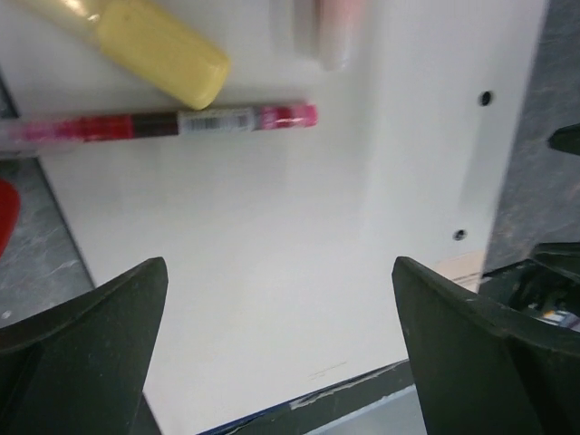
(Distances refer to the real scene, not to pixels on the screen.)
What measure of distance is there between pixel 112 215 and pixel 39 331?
0.095 m

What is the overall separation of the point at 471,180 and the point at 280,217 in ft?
0.387

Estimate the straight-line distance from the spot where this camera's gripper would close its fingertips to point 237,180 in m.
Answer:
0.052

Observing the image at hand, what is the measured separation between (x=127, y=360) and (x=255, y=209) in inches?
3.84

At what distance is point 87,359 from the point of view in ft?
0.287

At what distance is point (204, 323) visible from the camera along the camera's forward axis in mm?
217

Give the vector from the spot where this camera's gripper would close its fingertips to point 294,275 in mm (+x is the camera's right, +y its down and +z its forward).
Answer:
(6, 14, 73)

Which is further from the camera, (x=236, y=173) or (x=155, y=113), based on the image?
(x=236, y=173)

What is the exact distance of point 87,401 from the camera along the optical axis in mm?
88

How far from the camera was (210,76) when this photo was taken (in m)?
0.139

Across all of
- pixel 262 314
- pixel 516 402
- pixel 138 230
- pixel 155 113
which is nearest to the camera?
pixel 516 402

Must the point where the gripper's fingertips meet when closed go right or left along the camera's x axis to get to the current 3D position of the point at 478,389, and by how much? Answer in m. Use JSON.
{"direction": "right", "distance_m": 0.045}

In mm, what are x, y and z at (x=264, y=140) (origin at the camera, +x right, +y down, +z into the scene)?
(-12, -35, 175)

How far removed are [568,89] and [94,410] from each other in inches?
13.43

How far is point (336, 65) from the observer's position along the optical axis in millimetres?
159

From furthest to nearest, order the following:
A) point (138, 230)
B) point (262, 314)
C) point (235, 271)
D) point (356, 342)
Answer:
1. point (356, 342)
2. point (262, 314)
3. point (235, 271)
4. point (138, 230)

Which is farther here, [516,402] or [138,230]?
[138,230]

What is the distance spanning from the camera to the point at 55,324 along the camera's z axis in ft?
0.277

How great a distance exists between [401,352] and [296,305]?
0.111 m

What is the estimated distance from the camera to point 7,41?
0.412ft

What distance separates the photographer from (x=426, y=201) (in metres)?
0.227

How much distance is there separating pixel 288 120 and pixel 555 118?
23.6cm

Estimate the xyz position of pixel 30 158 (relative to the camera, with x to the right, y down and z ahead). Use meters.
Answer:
(-0.100, -0.023, 0.148)

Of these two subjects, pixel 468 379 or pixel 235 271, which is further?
pixel 235 271

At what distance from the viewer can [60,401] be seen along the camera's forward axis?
0.252 ft

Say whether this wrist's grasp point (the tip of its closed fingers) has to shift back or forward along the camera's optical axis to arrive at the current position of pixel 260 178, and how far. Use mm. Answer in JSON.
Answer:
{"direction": "forward", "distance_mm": 35}

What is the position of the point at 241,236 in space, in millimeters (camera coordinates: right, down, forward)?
(-24, 9, 197)
